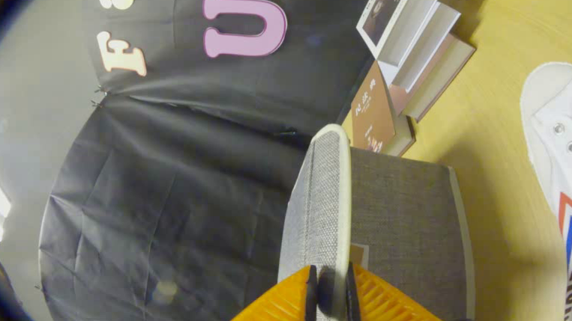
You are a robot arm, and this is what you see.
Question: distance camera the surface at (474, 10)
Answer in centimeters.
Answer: 21.5 centimeters

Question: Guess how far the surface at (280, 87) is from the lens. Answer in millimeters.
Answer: 954 millimeters

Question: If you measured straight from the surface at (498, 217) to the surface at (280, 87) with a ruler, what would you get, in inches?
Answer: 35.9 inches

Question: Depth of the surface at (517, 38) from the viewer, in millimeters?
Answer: 149 millimeters

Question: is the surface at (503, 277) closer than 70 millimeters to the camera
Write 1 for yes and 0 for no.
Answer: 0

